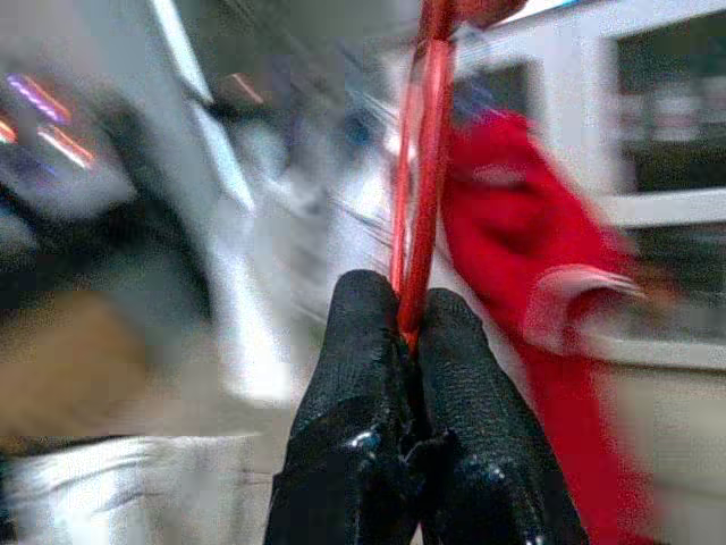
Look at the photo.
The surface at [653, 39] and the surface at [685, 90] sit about 11.3 centimeters from each other.
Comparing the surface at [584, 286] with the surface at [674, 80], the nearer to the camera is the surface at [584, 286].
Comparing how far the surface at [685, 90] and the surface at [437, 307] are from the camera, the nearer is the surface at [437, 307].
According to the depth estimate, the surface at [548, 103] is 92.8 centimeters from the camera.
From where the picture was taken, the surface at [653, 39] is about 83.0 centimeters away.
